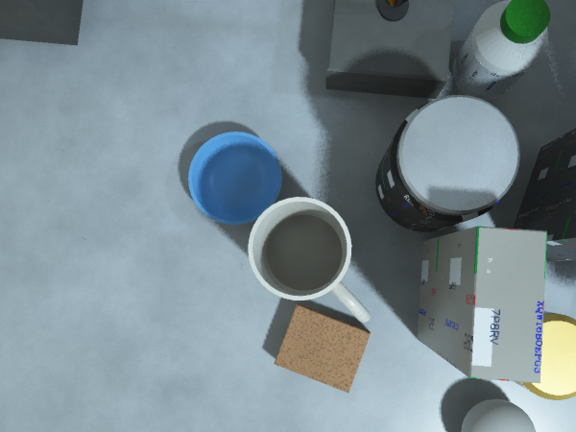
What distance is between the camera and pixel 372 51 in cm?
46.8

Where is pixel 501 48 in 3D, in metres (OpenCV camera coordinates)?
(0.152, -0.119, 0.423)

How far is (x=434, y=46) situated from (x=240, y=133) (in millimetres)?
169

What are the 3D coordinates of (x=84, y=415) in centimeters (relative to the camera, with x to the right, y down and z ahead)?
(-17.2, 16.8, 50.8)

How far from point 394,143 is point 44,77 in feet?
1.069

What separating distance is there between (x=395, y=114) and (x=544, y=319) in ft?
0.733

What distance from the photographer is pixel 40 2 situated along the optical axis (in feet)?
1.527

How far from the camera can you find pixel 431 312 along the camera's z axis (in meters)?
0.441

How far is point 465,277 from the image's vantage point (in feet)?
1.132

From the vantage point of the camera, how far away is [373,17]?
47.0 centimetres

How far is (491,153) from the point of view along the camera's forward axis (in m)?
0.371

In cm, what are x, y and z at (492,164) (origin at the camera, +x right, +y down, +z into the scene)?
(12.7, -3.2, 37.0)

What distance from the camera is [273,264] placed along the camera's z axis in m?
0.506

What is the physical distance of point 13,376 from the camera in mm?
514

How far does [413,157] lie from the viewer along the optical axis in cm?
37.3

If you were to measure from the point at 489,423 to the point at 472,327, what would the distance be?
0.530ft

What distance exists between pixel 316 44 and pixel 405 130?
0.183m
